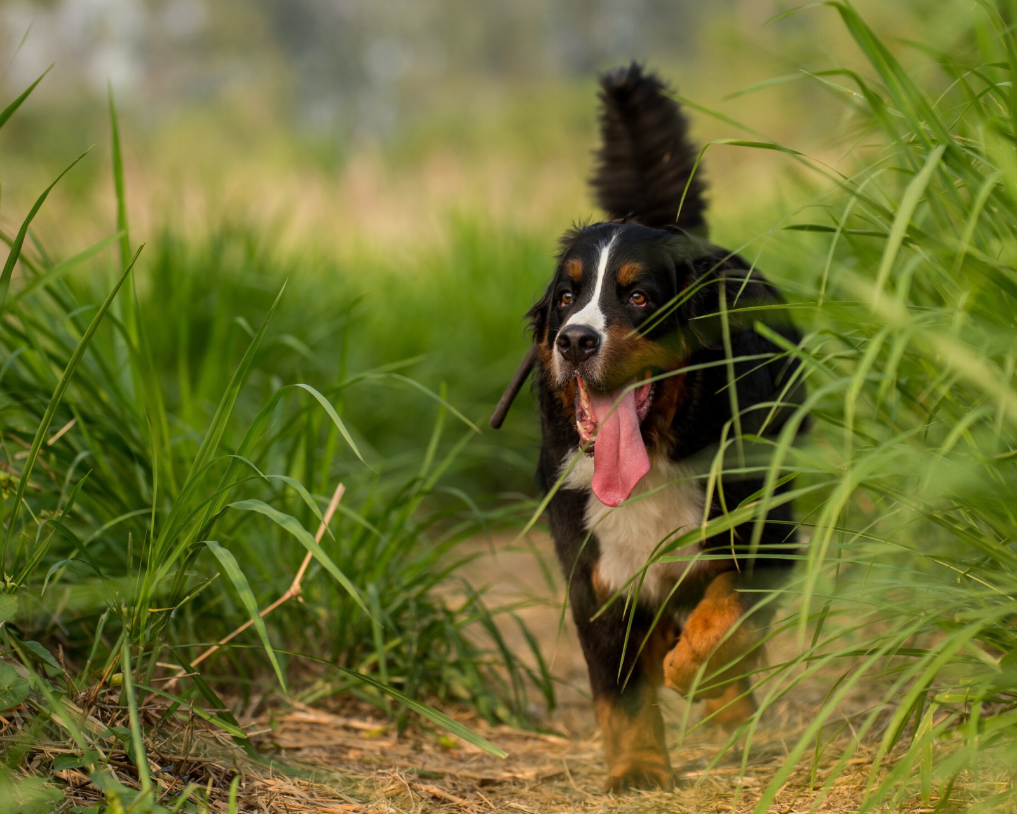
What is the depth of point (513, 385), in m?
5.207
